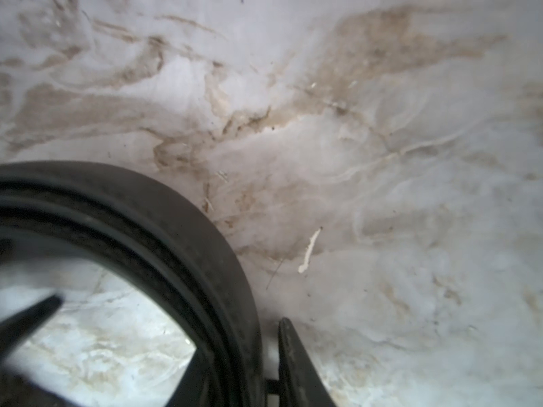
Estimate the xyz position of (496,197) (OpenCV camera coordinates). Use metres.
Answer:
(0.083, -0.002, 0.093)

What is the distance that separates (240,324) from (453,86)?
10.5 centimetres

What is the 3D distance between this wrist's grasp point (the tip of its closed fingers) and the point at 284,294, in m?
0.02

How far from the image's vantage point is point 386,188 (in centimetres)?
9.1

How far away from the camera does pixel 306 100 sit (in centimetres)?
8.4

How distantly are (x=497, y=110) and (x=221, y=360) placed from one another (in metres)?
0.12

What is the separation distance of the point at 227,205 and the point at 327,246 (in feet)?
0.14

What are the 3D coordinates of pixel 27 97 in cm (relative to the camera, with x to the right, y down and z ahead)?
(-9.4, -3.8, 7.9)

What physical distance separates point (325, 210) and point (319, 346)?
0.06m

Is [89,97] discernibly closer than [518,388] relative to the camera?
Yes

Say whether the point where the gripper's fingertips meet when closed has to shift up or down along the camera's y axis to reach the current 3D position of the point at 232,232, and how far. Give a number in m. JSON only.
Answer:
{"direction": "up", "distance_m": 0.039}

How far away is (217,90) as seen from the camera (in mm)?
82

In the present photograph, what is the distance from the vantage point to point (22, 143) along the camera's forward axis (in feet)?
0.27

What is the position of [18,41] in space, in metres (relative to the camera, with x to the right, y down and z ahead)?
(-0.094, -0.056, 0.076)

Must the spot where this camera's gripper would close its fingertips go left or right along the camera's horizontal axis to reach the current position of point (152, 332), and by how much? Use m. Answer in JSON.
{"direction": "left", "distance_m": 0.045}

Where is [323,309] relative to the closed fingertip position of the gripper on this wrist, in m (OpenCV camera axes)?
(0.030, -0.009, 0.003)

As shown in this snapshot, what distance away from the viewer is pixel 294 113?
85mm

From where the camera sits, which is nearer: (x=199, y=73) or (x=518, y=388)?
(x=199, y=73)

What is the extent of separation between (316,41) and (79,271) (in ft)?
0.41

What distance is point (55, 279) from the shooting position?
91 millimetres

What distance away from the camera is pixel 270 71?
8.2cm

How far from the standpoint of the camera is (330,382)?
10.4 cm

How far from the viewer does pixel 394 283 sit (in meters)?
0.10

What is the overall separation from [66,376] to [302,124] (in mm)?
150
